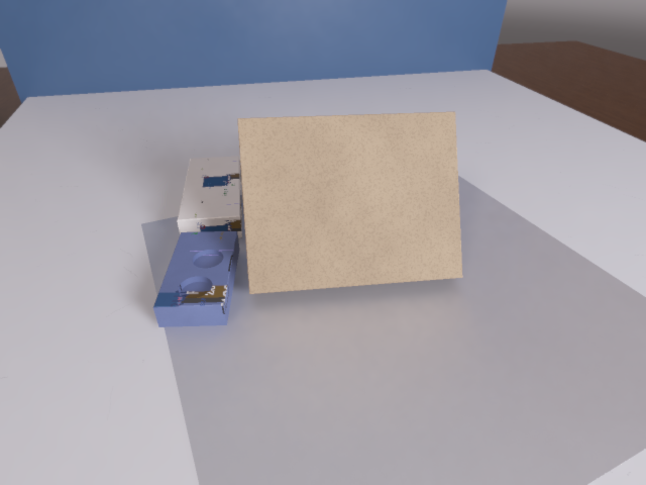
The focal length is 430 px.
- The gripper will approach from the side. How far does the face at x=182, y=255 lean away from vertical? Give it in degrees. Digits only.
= 90
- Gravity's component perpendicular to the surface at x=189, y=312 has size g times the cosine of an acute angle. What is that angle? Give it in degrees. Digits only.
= 90
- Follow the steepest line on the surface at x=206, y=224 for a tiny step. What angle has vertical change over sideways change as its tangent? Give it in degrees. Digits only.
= 90
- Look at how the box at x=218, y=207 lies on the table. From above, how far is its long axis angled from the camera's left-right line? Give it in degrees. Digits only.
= 81
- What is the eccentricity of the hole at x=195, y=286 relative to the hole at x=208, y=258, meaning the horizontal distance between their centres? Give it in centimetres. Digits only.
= 3.3
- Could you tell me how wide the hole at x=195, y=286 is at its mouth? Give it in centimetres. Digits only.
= 2.4
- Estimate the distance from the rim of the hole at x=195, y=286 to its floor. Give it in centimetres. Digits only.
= 0.5
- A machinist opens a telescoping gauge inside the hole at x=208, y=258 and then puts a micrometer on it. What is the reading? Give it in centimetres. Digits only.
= 2.4
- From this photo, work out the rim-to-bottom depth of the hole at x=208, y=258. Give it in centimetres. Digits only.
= 0.4
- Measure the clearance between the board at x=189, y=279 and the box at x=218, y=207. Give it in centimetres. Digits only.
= 1.2
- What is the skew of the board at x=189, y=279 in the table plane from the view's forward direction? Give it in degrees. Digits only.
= 4
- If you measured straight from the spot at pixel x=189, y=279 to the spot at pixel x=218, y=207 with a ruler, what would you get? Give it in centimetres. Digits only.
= 9.4
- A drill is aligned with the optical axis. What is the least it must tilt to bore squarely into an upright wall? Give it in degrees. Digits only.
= 36
